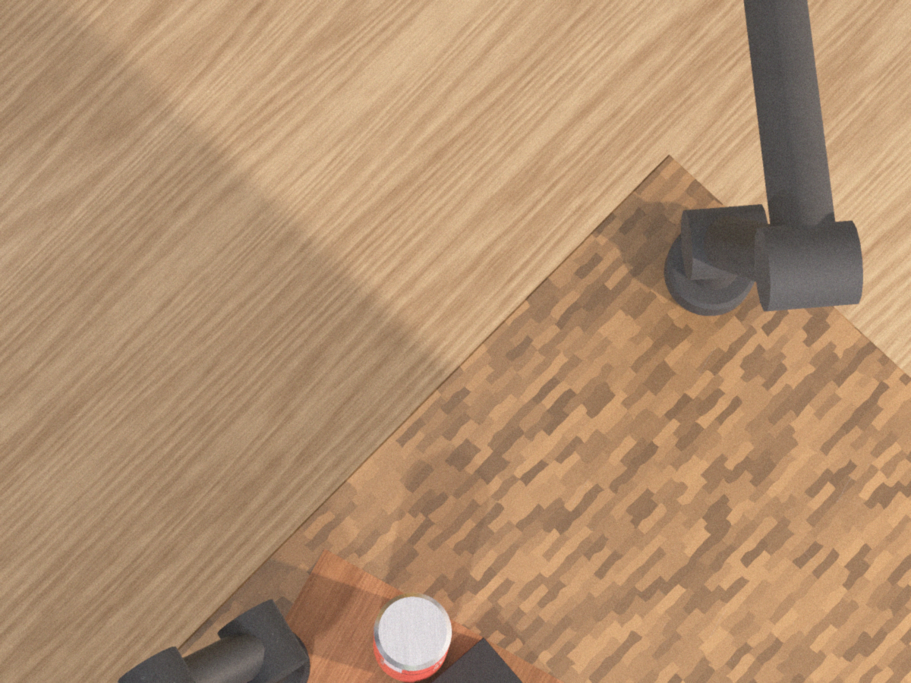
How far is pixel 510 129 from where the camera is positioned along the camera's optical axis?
10.606 ft

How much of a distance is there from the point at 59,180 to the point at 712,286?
116.5cm

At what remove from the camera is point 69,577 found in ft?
10.142

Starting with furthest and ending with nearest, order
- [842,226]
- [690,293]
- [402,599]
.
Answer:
[690,293]
[402,599]
[842,226]

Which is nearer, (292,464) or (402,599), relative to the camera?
(402,599)

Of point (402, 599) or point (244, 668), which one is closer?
point (244, 668)

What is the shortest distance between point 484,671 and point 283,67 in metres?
1.214

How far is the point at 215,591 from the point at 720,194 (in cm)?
80.6

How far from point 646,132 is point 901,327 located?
1.327 ft

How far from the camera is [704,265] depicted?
2.216 metres

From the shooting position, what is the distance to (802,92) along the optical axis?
1.892 metres

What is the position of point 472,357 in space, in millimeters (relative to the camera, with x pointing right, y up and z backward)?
(16, -14, -2329)

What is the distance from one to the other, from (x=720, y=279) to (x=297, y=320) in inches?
39.15

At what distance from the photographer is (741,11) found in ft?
10.754

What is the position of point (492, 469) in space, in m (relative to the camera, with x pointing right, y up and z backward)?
(0.033, -0.116, -2.307)

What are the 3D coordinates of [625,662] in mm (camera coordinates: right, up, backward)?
(151, -286, -2274)

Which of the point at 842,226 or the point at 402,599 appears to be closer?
the point at 842,226

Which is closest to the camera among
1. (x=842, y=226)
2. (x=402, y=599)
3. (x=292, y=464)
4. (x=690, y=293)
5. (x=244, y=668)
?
(x=842, y=226)

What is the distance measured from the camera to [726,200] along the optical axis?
10.573 ft

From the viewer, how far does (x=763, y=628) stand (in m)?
2.285

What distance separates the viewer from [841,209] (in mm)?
3225

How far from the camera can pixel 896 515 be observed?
90.98 inches

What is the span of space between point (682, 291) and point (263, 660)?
1.778 feet
